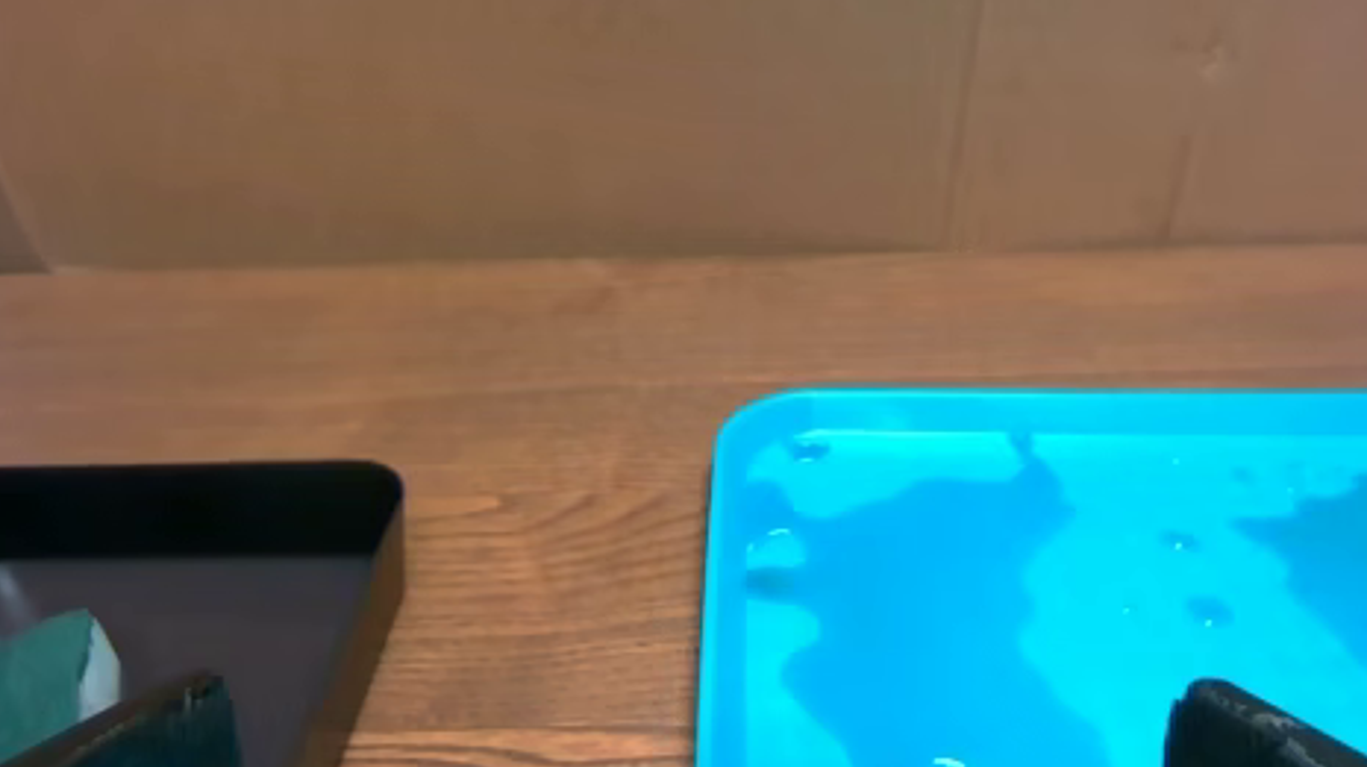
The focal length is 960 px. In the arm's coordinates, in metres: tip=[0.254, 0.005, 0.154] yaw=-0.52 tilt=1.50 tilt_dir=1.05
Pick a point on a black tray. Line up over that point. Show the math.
Black tray: at (233, 562)
Going straight down, the gripper lands: below the image
Gap right in the image ≈ -0.181 m
Gap up in the image ≈ 0.213 m
Image right, in the arm's axes = (cos(yaw), sin(yaw)) = (cos(-0.52), sin(-0.52)) = (0.868, -0.497)
Image up, in the arm's axes = (-sin(yaw), cos(yaw)) = (0.497, 0.868)
Move = gap right × image right + gap up × image up = -0.181 × (0.868, -0.497) + 0.213 × (0.497, 0.868) = (-0.051, 0.275) m
New position = tip + move = (0.254, 0.005) + (-0.051, 0.275) = (0.203, 0.280) m
Distance to move = √((-0.051)² + 0.275²) = 0.280 m
Lined up to begin with (within 0.02 m)? 0.280 ≥ 0.02, so no
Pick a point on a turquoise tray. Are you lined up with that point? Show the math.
Turquoise tray: at (1003, 559)
Going straight down, the gripper lands: below the image
Gap right in the image ≈ 0.110 m
Gap up in the image ≈ 0.208 m
Image right, in the arm's axes = (cos(yaw), sin(yaw)) = (cos(-0.52), sin(-0.52)) = (0.868, -0.497)
Image up, in the arm's axes = (-sin(yaw), cos(yaw)) = (0.497, 0.868)
Move = gap right × image right + gap up × image up = 0.110 × (0.868, -0.497) + 0.208 × (0.497, 0.868) = (0.199, 0.126) m
New position = tip + move = (0.254, 0.005) + (0.199, 0.126) = (0.453, 0.131) m
Distance to move = √(0.199² + 0.126²) = 0.236 m
Lined up (within 0.02 m)? 0.236 ≥ 0.02, so no
